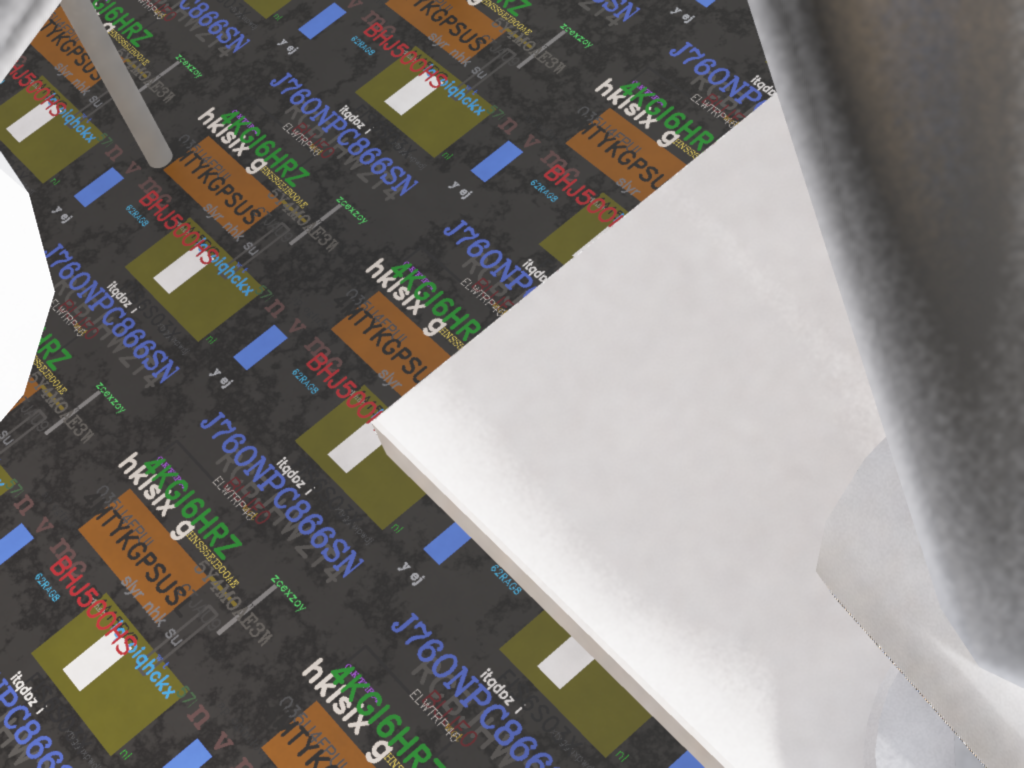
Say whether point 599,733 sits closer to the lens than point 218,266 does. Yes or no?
yes
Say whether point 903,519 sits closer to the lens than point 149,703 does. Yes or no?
yes
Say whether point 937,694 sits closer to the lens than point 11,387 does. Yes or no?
no
